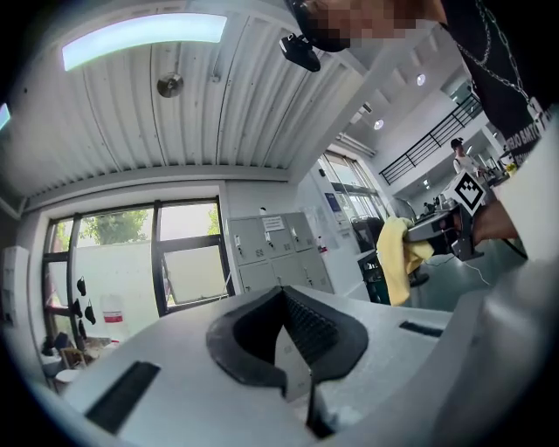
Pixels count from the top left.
What distance is the lockers @ <272, 253> from the camera at?
A) 4.79 m
B) 2.42 m
C) 1.22 m
C
Say how far pixel <346, 162> is from the cloth @ <395, 262>.
A) 47.50 m
B) 6.07 m
C) 23.92 m
D) 12.05 m
B
Judge whether pixel <187, 245> lies more than 0.7 m away from the camera.
A) Yes
B) No
A
Answer this for the image: the cloth @ <395, 262> closer to the camera than pixel <346, 162>?
A) Yes
B) No
A
Depth reading at pixel <257, 132>?
A) 5.61 m
B) 1.53 m
C) 2.36 m
D) 3.64 m
B
Distance from the lockers @ <272, 253> to pixel <377, 130>?
A) 13.64 m
B) 24.69 m
C) 7.53 m
C
